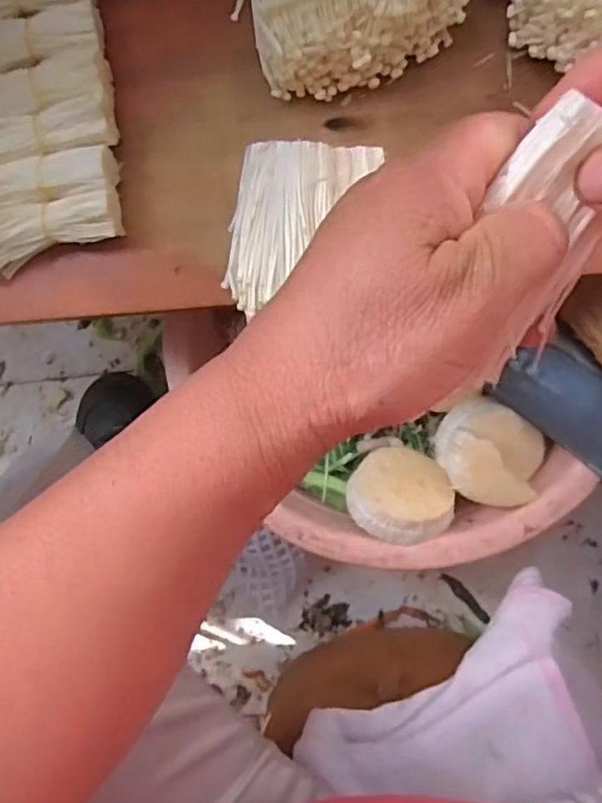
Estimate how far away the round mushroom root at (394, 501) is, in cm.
54.0
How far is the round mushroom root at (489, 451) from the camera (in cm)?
51.3
